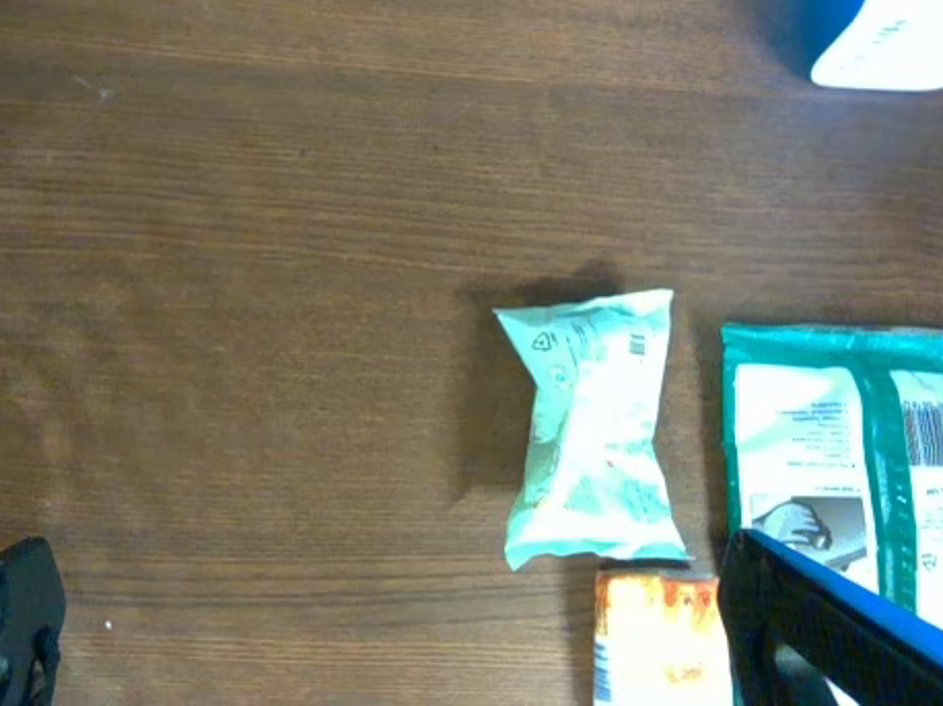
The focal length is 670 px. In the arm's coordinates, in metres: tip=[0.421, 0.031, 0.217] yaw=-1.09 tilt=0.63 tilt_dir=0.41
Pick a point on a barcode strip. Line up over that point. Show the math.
Barcode strip: at (931, 416)
Where the gripper would land: (368, 488)
Offset right in the picture ≈ 0.274 m
Offset up in the picture ≈ 0.035 m
Picture right, in the arm's axes = (cos(yaw), sin(yaw)) = (cos(-1.09), sin(-1.09)) = (0.462, -0.887)
Picture up, in the arm's axes = (-sin(yaw), cos(yaw)) = (0.887, 0.462)
Move = offset right × picture right + offset up × picture up = 0.274 × (0.462, -0.887) + 0.035 × (0.887, 0.462) = (0.158, -0.227) m
Goal = tip + move = (0.421, 0.031) + (0.158, -0.227) = (0.579, -0.196) m
Length of the move = √(0.158² + (-0.227)²) = 0.277 m
Lined up before moving (within 0.02 m)? 0.277 ≥ 0.02, so no
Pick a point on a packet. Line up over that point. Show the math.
Packet: at (591, 344)
Where the gripper would land: (368, 488)
Offset right in the picture ≈ 0.096 m
Offset up in the picture ≈ 0.064 m
Picture right, in the arm's axes = (cos(yaw), sin(yaw)) = (cos(-1.09), sin(-1.09)) = (0.462, -0.887)
Picture up, in the arm's axes = (-sin(yaw), cos(yaw)) = (0.887, 0.462)
Move = offset right × picture right + offset up × picture up = 0.096 × (0.462, -0.887) + 0.064 × (0.887, 0.462) = (0.101, -0.056) m
Goal = tip + move = (0.421, 0.031) + (0.101, -0.056) = (0.522, -0.025) m
Length of the move = √(0.101² + (-0.056)²) = 0.115 m
Lined up before moving (within 0.02 m)? 0.115 ≥ 0.02, so no
